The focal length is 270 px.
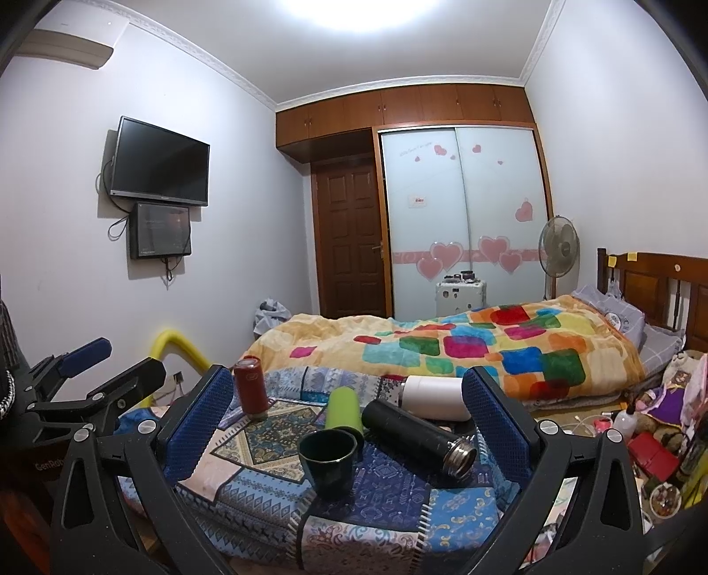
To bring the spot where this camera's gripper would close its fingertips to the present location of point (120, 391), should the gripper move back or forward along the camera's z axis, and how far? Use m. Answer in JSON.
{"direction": "back", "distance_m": 0.037}

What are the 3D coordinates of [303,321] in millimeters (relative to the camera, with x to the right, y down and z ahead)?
(-179, 117, 1145)

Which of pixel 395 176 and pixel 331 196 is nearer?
pixel 395 176

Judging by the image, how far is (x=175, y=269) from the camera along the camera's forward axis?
1.35 metres

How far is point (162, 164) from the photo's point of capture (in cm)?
111.0

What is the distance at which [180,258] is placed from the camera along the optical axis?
1373 mm

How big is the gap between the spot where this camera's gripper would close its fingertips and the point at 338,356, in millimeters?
711

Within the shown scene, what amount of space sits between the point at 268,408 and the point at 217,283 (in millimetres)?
1380

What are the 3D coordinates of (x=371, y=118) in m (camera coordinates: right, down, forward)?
(0.224, -1.581, 2.110)

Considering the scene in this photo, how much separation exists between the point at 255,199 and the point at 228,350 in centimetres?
125.3

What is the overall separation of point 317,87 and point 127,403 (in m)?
2.81

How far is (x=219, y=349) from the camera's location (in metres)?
1.67

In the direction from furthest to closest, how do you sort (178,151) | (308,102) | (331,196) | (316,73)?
(331,196) > (308,102) > (316,73) > (178,151)

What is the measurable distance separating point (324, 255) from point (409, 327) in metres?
2.02

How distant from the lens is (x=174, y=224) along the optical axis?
4.102 feet

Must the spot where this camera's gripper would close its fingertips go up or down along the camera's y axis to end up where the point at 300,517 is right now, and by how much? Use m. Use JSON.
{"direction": "down", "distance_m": 0.237}

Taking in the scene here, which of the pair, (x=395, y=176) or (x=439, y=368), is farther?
(x=395, y=176)

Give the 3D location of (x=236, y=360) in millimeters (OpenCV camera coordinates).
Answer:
(-796, 485, 1828)

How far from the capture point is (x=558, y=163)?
1.48 m

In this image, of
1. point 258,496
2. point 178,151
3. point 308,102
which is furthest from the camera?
point 308,102

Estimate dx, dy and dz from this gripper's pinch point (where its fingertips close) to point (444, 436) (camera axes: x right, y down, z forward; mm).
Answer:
(132, 157, 189)

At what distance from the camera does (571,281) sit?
5.051 feet

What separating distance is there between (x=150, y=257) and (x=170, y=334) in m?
0.43

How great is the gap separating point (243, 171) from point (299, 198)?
3.476 ft

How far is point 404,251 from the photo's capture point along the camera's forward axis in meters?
2.25

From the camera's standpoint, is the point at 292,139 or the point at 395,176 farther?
the point at 292,139

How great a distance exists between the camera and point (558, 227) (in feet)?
4.56
